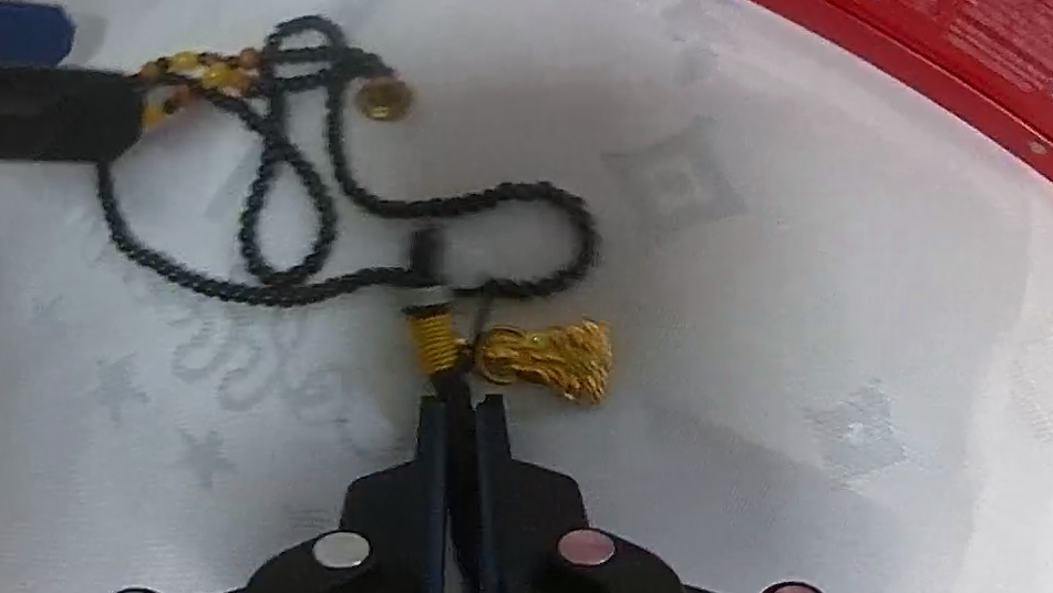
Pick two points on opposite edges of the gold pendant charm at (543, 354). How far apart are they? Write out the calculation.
Actual size ≈ 2.5 cm
Endpoints: (476, 345), (611, 364)
Size in pixels = √((611 − 476)² + (364 − 345)²) = 136 px
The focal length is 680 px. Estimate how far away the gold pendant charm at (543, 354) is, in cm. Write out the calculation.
Depth = focal length × actual size ÷ size in pixels = 680 × 2.5 ÷ 136 = 12.5 cm
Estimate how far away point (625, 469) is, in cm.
11.7
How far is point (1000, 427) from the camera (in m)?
0.105
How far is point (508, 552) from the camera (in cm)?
8.0
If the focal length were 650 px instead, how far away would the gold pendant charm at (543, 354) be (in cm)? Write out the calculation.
Depth = focal length × actual size ÷ size in pixels = 650 × 2.5 ÷ 136 = 11.9 cm
